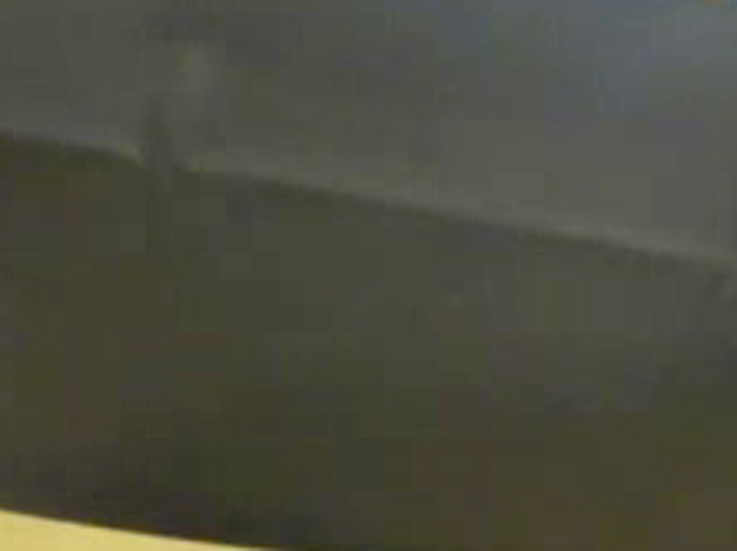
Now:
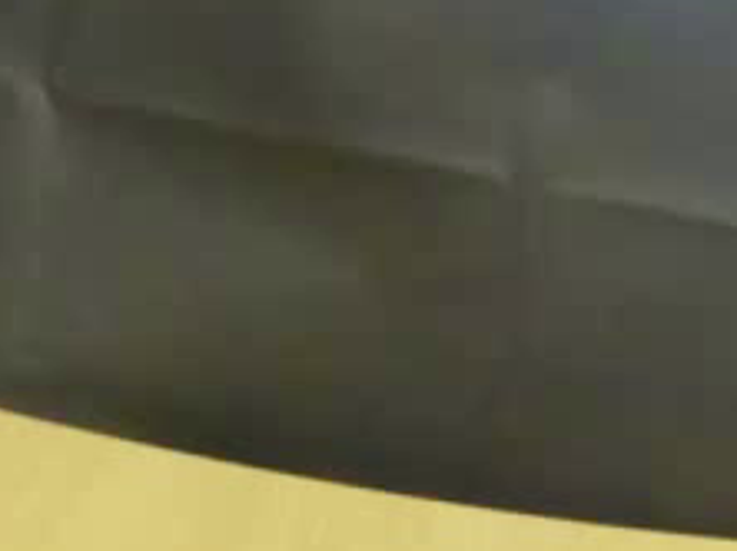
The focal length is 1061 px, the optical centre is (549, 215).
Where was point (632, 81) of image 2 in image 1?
[279, 43]
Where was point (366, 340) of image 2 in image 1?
[2, 342]
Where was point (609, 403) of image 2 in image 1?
[272, 409]
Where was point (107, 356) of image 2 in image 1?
out of view
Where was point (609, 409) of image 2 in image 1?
[273, 416]
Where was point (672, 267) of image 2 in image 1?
[331, 253]
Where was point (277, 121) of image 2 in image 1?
out of view
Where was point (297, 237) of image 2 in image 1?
out of view
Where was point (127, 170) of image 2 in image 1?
out of view
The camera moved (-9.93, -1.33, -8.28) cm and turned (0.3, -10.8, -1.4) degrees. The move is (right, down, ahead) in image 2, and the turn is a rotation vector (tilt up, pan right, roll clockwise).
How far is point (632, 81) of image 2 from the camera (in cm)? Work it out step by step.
Match in image 1: (279, 43)
Lens distortion: too large to triangulate
Depth by eye: about 73.2 cm
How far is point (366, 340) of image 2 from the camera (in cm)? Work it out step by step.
Match in image 1: (2, 342)
Lens distortion: too large to triangulate
Depth by eye: about 74.8 cm
